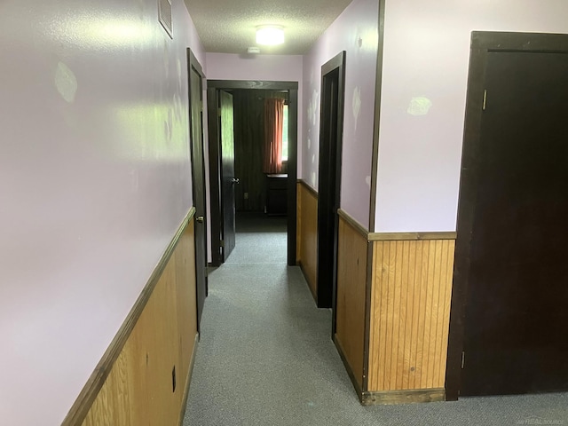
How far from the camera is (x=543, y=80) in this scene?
2311 mm

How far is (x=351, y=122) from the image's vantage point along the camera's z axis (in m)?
2.81

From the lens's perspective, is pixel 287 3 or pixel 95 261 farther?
pixel 287 3

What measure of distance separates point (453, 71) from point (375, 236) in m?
0.92

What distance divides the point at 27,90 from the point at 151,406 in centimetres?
127

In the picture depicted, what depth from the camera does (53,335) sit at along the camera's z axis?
2.59ft

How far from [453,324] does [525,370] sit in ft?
1.84

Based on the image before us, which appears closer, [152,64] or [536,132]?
[152,64]

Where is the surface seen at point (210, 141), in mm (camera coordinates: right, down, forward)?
(-773, -754, 4773)

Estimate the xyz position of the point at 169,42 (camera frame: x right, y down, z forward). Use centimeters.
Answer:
(-56, -84, 221)

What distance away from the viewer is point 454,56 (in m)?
2.27

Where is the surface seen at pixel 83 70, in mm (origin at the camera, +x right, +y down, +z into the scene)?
(-431, -307, 973)

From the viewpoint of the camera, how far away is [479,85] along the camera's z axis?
229 cm

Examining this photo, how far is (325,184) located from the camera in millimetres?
3812

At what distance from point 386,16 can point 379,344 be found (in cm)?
172

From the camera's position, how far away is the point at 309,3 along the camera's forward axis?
280 cm

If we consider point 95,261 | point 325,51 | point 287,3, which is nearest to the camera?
point 95,261

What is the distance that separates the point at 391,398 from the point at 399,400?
47 millimetres

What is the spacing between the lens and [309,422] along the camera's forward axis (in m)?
2.39

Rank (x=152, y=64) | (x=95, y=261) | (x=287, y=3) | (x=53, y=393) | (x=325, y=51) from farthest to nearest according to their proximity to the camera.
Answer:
(x=325, y=51) > (x=287, y=3) > (x=152, y=64) > (x=95, y=261) > (x=53, y=393)

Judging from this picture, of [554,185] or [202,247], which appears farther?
[202,247]

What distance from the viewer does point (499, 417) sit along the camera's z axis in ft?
7.98

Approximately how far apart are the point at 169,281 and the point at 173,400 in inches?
22.9
